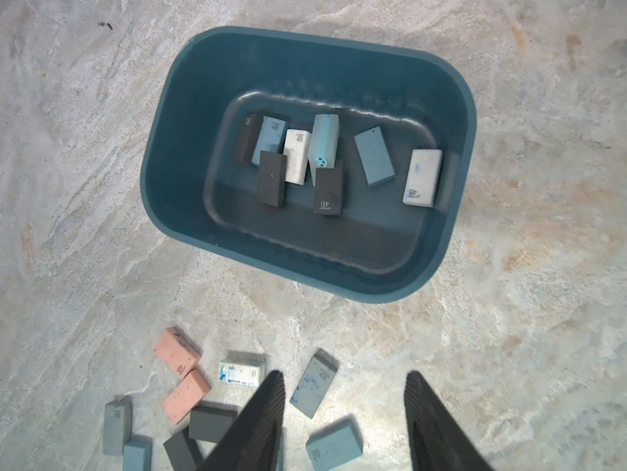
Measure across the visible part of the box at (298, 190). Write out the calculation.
Real size ≈ 16.4 cm
Opposite edges: (277, 275), (338, 39)
Size in pixels = √((338 − 277)² + (275 − 39)²) = 244 px
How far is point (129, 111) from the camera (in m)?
0.304
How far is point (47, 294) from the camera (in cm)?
30.6
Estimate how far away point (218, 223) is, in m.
0.265
